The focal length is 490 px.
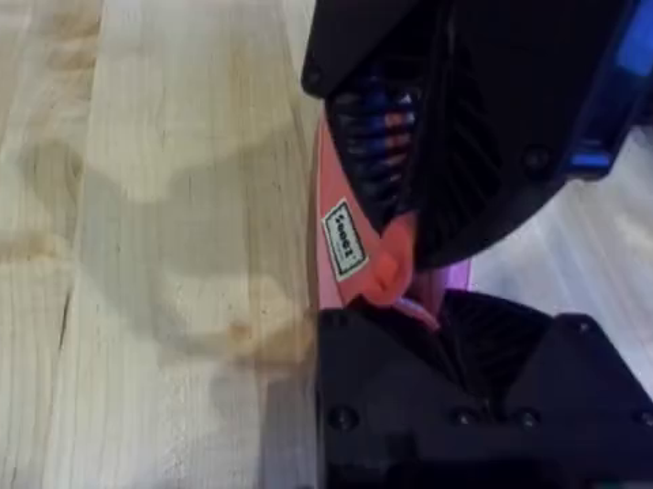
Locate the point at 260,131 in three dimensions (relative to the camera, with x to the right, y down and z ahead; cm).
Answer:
(-4.3, -7.4, 32.3)

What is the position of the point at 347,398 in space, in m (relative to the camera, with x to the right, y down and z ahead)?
(0.005, 0.039, 0.125)

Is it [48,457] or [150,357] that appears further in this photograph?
[150,357]

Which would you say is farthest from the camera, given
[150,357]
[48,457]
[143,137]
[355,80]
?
[143,137]

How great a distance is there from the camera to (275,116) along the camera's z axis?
0.332 m

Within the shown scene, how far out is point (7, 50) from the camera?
0.318 m

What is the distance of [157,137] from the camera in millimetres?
305

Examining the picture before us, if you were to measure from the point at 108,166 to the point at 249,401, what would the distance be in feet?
0.528

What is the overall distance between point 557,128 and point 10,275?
25.5 centimetres

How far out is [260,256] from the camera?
0.907 ft

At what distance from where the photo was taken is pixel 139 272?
10.18 inches

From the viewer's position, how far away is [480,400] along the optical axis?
5.07 inches

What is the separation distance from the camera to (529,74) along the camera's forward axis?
0.331 feet

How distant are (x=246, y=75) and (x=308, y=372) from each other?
0.213 metres

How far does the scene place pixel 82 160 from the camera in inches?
11.29

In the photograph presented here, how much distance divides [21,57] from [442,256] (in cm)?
31.5

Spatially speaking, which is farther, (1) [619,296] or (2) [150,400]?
(1) [619,296]

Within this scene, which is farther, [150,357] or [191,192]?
[191,192]

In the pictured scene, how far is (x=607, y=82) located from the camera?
9.6 cm

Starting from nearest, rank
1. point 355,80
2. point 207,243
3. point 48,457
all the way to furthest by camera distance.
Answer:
point 355,80 < point 48,457 < point 207,243

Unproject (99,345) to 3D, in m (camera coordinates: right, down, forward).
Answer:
(-0.110, 0.049, 0.236)

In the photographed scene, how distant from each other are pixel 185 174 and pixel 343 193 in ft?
0.478

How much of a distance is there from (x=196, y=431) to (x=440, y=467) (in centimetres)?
14.8
